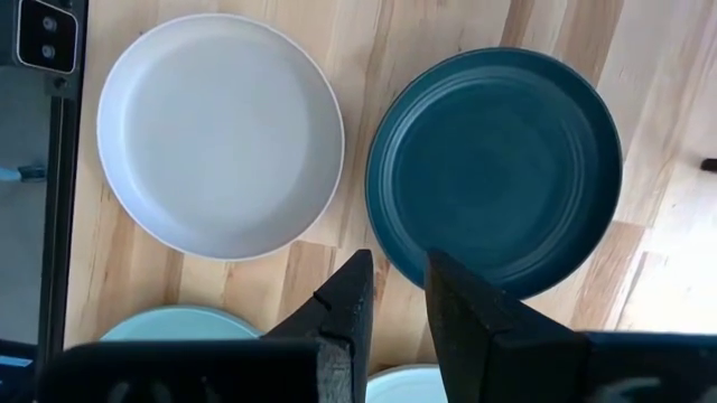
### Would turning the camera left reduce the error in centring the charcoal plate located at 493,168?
no

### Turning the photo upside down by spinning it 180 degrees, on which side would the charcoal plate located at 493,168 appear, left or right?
left

